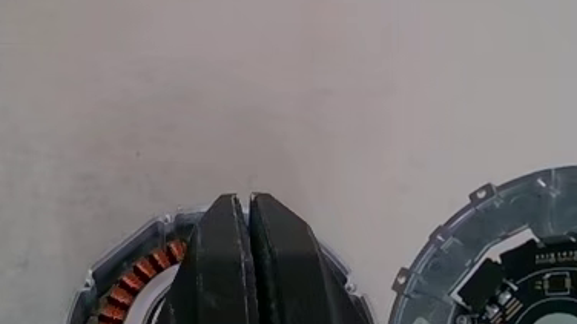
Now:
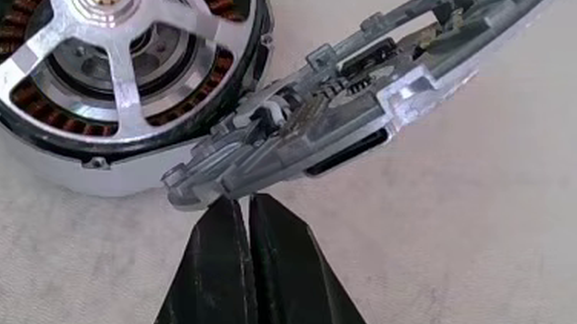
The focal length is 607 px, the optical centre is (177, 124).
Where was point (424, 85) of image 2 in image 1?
moved
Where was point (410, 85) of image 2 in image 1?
moved
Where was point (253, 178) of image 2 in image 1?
on the gripper
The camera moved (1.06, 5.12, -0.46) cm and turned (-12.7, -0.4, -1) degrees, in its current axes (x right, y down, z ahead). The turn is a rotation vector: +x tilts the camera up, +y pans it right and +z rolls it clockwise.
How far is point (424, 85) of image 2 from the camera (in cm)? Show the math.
Match in image 1: it moved, so can't triangulate
Estimated depth ≈ 9.0 cm
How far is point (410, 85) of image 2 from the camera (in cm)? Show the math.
Match in image 1: it moved, so can't triangulate
Estimated depth ≈ 9.0 cm
